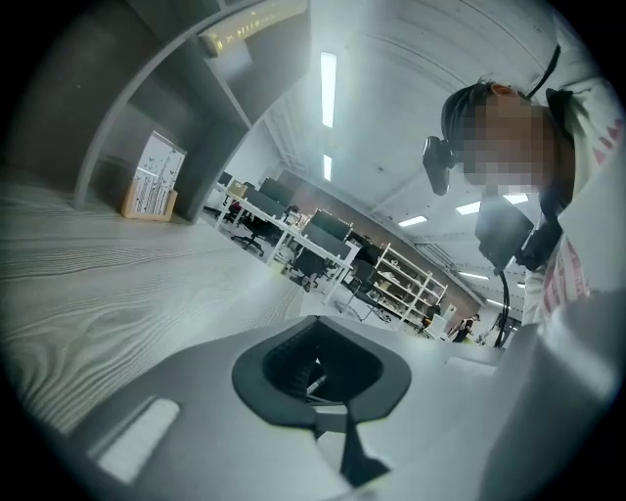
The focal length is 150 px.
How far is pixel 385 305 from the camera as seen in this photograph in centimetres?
428.4

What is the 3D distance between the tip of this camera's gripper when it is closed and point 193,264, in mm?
199

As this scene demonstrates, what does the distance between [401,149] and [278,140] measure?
10.615 ft

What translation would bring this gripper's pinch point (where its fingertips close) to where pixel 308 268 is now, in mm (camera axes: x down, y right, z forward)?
(392, -131, 2592)

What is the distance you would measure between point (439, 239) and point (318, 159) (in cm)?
416.7

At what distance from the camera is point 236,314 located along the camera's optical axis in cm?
15.2

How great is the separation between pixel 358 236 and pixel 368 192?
1458mm

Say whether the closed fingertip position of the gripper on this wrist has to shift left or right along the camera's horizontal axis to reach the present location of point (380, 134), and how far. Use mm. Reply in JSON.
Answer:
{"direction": "right", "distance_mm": 1057}

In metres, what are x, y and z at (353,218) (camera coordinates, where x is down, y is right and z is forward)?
(-0.876, 1.292, 4.841)

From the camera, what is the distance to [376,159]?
2616 mm

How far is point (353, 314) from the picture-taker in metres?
2.784

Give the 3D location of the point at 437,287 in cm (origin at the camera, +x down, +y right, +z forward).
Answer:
(154.8, 443.4, 433.4)

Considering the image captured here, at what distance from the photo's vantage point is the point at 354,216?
15.896 ft

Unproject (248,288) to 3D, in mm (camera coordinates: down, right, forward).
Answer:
(71, -107, 222)

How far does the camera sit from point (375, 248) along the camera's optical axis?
186.03 inches

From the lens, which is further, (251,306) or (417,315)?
(417,315)

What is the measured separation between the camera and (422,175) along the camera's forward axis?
207.7 centimetres

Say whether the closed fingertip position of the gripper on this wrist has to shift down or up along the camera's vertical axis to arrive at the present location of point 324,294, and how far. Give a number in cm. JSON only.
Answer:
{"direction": "down", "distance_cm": 100.2}

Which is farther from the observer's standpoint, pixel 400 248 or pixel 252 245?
pixel 400 248

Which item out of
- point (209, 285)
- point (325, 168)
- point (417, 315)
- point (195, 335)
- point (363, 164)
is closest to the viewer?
point (195, 335)

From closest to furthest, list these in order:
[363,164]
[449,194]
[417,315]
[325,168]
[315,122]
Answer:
1. [449,194]
2. [315,122]
3. [363,164]
4. [325,168]
5. [417,315]

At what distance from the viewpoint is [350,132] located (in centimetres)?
230.1

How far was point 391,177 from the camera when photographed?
9.405 ft

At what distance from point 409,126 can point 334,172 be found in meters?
2.736

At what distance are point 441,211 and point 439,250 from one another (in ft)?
6.823

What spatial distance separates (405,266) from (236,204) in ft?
17.714

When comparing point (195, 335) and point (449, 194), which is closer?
point (195, 335)
